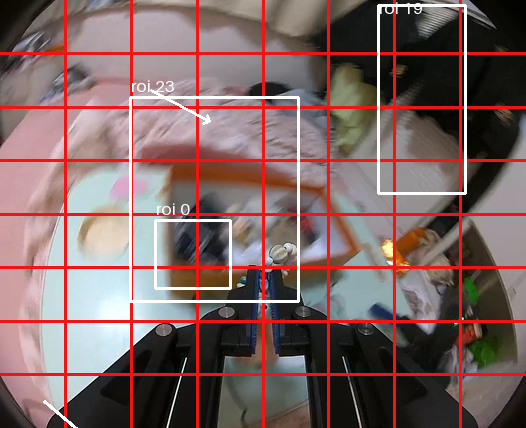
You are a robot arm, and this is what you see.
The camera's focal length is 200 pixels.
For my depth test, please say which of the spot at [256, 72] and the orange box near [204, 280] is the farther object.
the spot at [256, 72]

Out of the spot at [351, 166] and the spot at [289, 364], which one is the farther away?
the spot at [351, 166]

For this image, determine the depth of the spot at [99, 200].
around 0.215 meters

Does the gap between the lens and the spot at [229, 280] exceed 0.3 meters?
no

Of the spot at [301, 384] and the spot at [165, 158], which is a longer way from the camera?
the spot at [165, 158]

